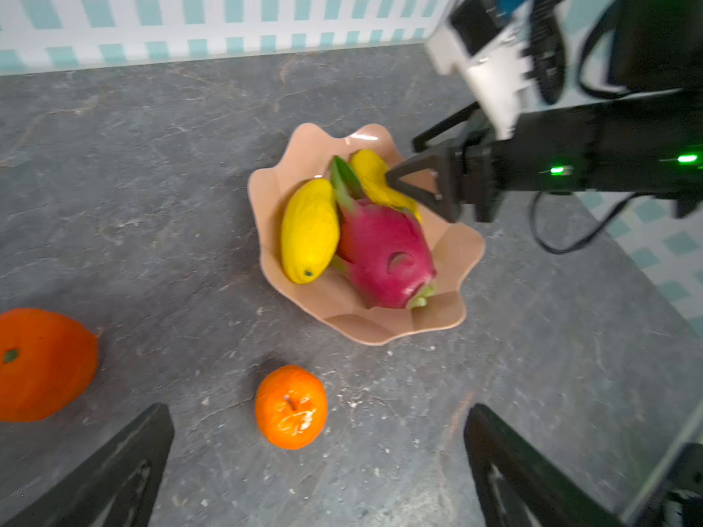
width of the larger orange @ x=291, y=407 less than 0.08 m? yes
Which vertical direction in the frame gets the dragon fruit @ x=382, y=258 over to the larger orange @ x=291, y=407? down
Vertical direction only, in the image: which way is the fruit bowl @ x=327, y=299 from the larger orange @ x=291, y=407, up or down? up
